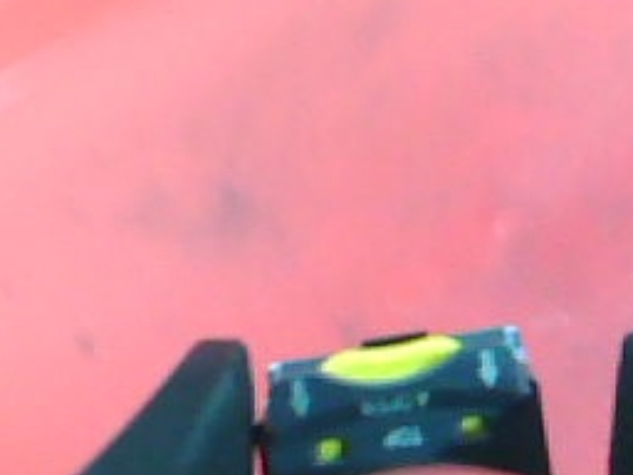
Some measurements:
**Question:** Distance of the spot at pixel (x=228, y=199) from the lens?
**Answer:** About 32.4 cm.

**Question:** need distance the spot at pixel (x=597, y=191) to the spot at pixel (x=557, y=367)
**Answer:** 4.8 cm or so.

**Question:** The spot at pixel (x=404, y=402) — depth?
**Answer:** It's roughly 11.3 cm from the lens.

